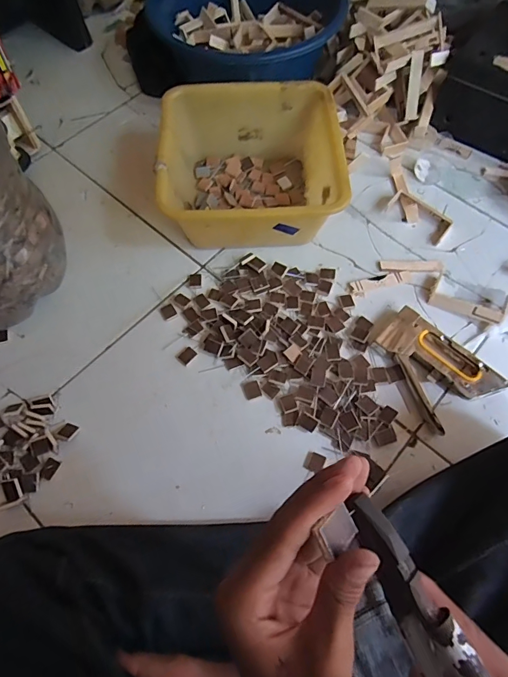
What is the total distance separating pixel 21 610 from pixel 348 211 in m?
0.678

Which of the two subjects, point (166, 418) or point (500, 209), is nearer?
point (166, 418)

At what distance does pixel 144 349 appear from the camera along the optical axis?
23.81 inches

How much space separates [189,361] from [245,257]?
0.186 metres

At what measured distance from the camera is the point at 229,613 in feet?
0.726

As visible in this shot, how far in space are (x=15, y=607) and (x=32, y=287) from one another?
0.366m

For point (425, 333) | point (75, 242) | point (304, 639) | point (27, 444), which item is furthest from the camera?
point (75, 242)

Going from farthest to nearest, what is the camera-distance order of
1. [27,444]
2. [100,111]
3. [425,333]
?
[100,111], [425,333], [27,444]

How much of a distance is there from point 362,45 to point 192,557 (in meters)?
0.831

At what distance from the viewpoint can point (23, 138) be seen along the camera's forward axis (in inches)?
28.58

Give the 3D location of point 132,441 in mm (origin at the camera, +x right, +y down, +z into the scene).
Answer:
(-158, 135, 550)

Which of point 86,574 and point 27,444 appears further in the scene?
point 27,444

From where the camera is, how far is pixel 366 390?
0.576 m

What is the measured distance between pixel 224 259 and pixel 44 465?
382mm

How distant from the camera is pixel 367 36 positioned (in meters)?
0.726

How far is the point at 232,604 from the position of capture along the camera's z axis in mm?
221

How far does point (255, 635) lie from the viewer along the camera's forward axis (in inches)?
8.50

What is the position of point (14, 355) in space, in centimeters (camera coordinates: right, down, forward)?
(-34.1, 2.4, 60.3)

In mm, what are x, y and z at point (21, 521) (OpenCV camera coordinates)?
(-277, 219, 505)

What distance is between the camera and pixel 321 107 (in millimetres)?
672

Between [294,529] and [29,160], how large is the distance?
30.63 inches

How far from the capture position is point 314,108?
682mm

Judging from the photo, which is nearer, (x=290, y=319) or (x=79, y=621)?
(x=79, y=621)
